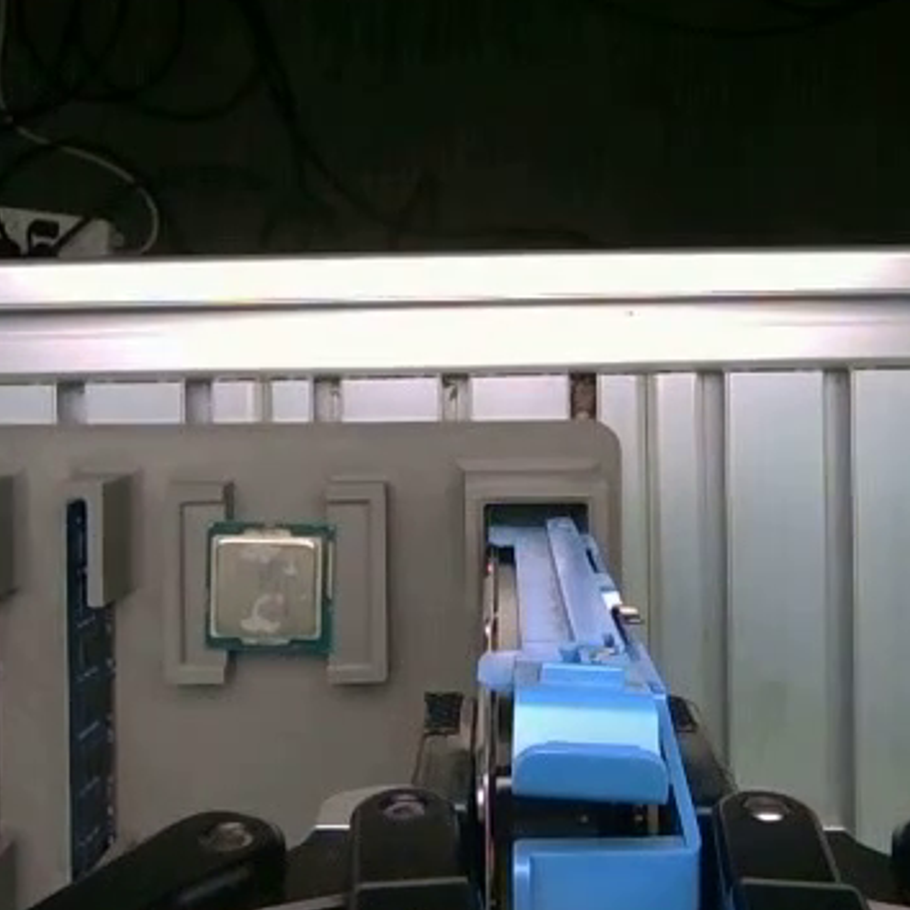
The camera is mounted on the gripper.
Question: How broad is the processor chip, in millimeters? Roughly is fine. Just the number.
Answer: 34

